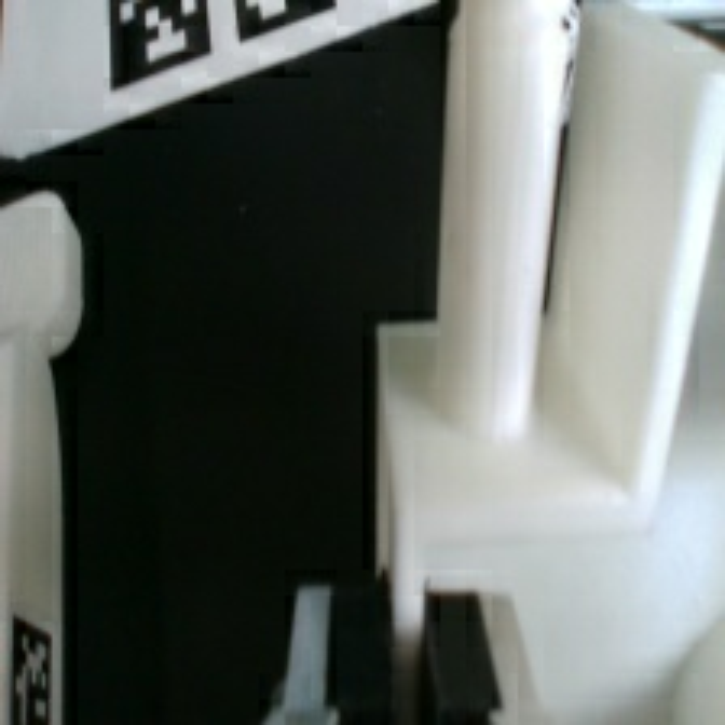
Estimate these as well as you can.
1. Pixel (105, 457) — depth?
Pixel (105, 457) sits about 194 mm away.
2. Pixel (244, 390) is how far from the camera?
Estimated at 199 mm.
3. From this vantage point, how far off is pixel (318, 325)?
Maybe 205 mm.
4. Would you say pixel (192, 79) or pixel (76, 678) is farther from the camera?
It's pixel (192, 79).
5. How much distance separates the camera from pixel (202, 525)?
That's 186 mm.
6. What's the z-distance of pixel (273, 632) from the camera?
175 mm or so.
